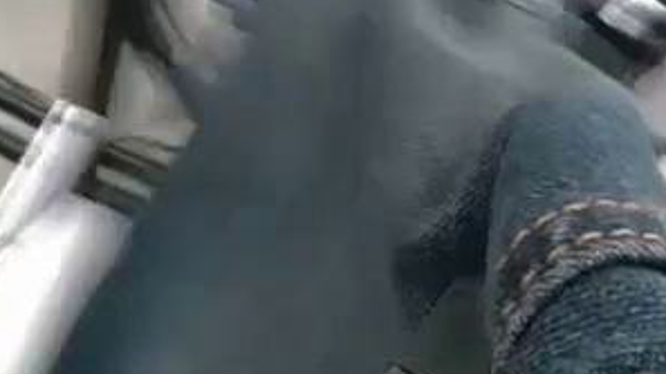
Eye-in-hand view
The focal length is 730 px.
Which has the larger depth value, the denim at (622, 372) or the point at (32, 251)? The point at (32, 251).
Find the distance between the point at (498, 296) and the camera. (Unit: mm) Approx. 91 mm.
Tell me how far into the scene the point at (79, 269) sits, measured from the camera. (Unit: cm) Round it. Approx. 73 cm.
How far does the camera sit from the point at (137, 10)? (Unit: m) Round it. Approx. 0.65 m.
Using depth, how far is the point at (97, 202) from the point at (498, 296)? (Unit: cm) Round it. Approx. 75 cm.
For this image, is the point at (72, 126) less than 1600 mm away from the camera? Yes.
